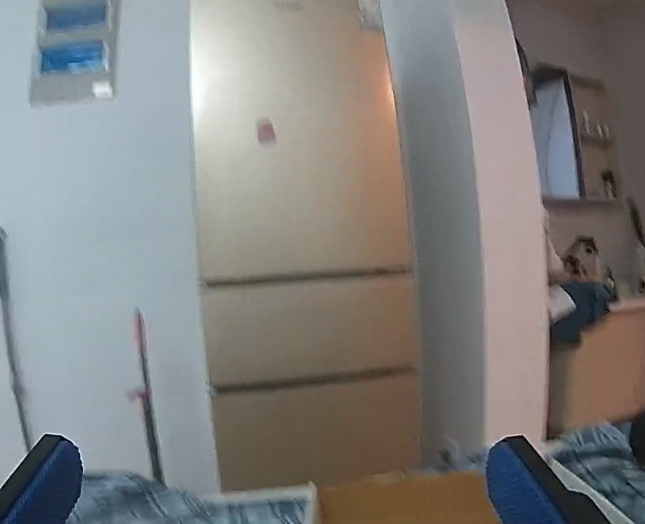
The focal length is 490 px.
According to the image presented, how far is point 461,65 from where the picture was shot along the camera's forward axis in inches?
53.36

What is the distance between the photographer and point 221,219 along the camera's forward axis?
1.102 meters

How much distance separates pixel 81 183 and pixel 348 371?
42.23 inches

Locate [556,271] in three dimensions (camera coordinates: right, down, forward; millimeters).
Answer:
(741, 20, 1426)

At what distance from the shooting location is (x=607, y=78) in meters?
2.029

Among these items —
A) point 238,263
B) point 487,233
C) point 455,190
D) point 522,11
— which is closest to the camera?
point 238,263

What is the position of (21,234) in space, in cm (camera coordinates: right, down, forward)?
(-100.9, -11.0, 143.5)

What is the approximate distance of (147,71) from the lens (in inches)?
61.33

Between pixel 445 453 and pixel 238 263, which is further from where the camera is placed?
pixel 445 453

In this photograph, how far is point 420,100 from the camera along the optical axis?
1.646m

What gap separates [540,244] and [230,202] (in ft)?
3.000

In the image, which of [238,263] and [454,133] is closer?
[238,263]

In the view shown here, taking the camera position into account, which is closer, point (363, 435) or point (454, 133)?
point (363, 435)

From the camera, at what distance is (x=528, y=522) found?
0.087 meters

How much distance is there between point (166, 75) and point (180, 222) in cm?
53.3

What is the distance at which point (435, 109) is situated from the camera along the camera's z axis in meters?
1.548

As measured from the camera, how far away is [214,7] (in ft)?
3.661

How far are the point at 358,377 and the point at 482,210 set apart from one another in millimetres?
591

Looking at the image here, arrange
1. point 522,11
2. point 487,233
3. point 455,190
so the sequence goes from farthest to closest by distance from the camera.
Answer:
point 522,11, point 455,190, point 487,233

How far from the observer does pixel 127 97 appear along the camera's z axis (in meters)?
1.539

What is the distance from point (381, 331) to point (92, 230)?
3.261 feet

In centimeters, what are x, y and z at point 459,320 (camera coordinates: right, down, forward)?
(42.7, 17.6, 147.8)

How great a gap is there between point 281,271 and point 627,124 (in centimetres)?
194.7
